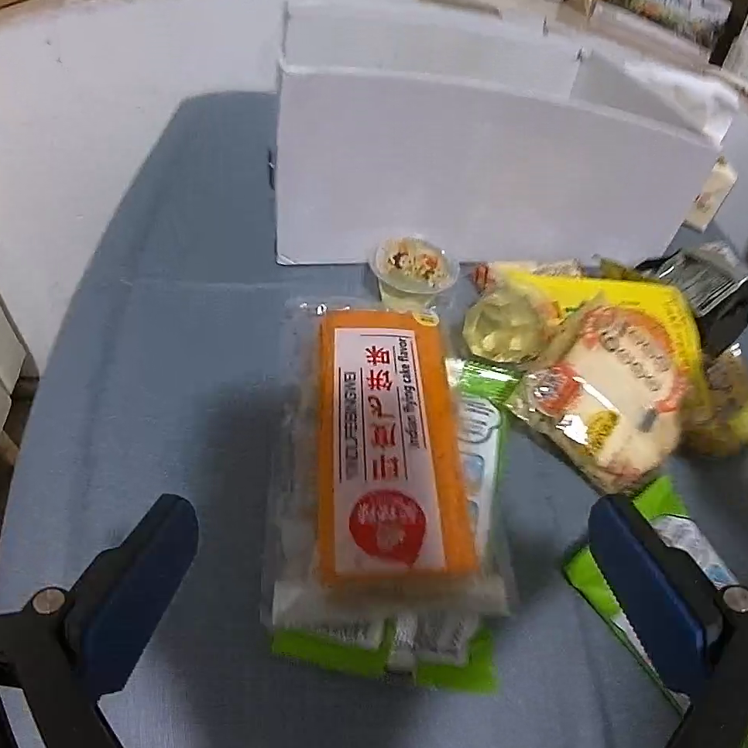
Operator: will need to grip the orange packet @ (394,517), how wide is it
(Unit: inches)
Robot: 2.1 in
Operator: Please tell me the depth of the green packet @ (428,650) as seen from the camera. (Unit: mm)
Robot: 147 mm
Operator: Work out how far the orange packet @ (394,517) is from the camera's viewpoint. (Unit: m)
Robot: 0.156 m
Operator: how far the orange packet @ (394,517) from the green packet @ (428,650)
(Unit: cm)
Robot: 5.2 cm
